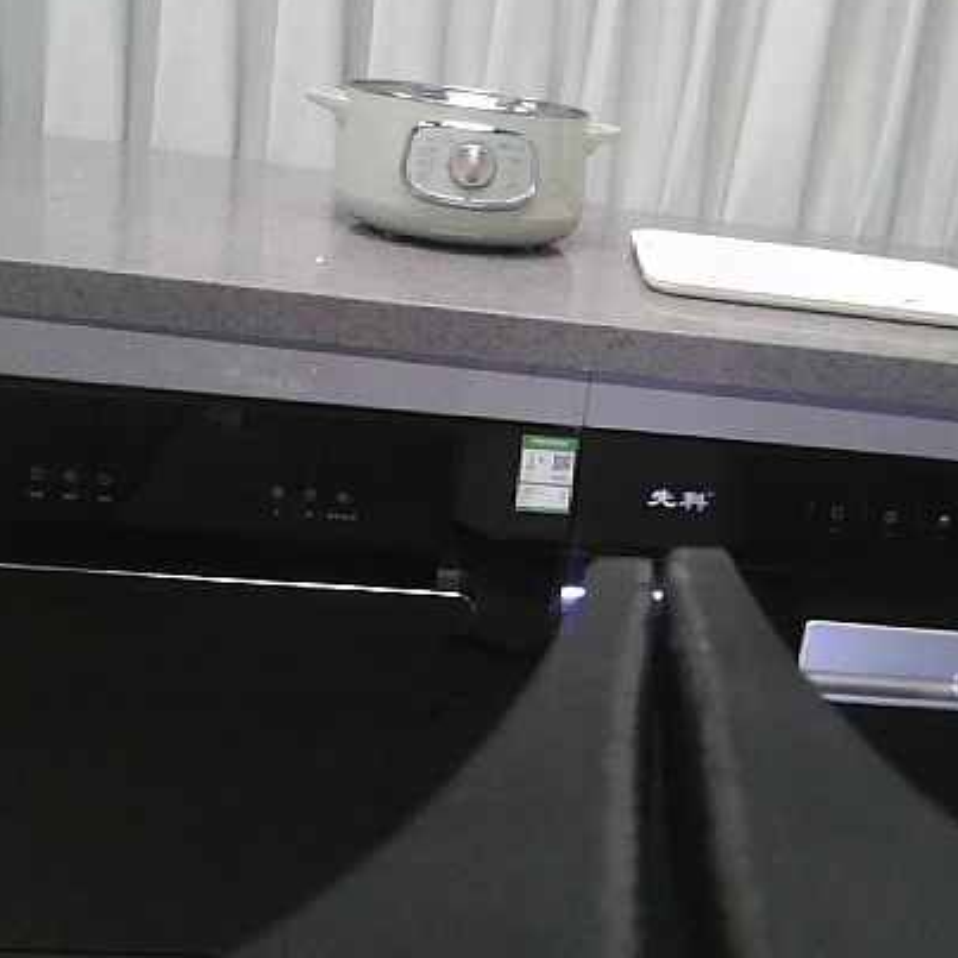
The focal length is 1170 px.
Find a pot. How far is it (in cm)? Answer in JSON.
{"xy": [436, 162], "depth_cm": 104.5}
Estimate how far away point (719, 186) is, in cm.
155.2
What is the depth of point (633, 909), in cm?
6.2
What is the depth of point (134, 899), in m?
0.990
